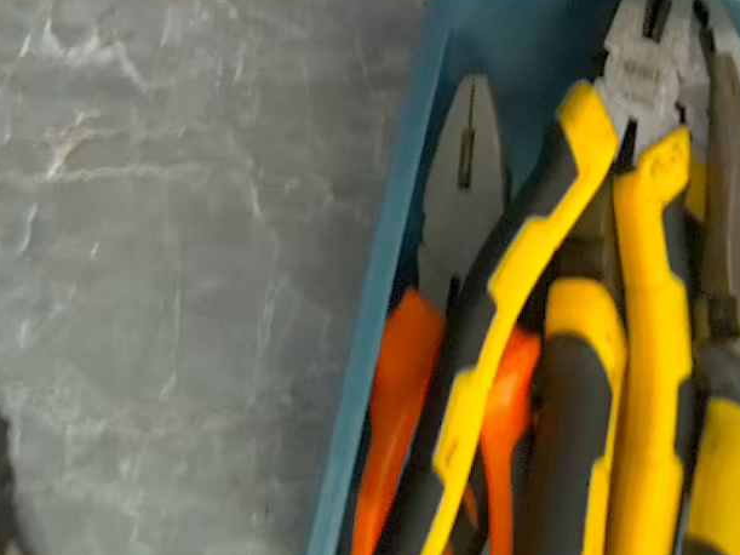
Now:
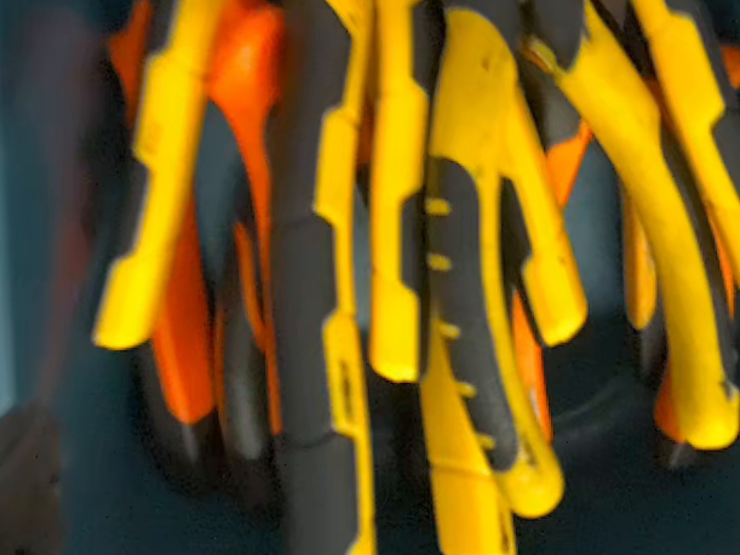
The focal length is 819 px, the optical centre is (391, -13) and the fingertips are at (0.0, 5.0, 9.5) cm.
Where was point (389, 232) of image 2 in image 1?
out of view
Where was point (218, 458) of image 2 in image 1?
out of view
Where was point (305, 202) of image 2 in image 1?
[572, 550]
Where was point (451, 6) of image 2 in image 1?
[722, 398]
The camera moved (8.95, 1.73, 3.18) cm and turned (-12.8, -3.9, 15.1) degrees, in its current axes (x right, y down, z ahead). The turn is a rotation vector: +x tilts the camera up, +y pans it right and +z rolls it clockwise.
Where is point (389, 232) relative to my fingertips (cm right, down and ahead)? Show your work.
Match in image 1: out of view, so can't triangulate
Depth by eye ≈ 15.8 cm
Right of the camera ≈ 0.0 cm
Down from the camera ≈ 4.4 cm
From the fingertips = (right, down, depth) - fingertips = (0.0, 4.4, 15.8) - (0.0, 5.0, 9.5) = (0.0, -0.6, 6.3) cm
Is that point where the fingertips would close? no
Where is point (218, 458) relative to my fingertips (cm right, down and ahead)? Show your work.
Match in image 1: out of view, so can't triangulate
Depth by eye ≈ 19.0 cm
Right of the camera ≈ -4.0 cm
Down from the camera ≈ 10.2 cm
From the fingertips = (right, down, depth) - fingertips = (-4.0, 10.2, 19.0) - (0.0, 5.0, 9.5) = (-4.0, 5.2, 9.5) cm
Is that point where the fingertips would close? no
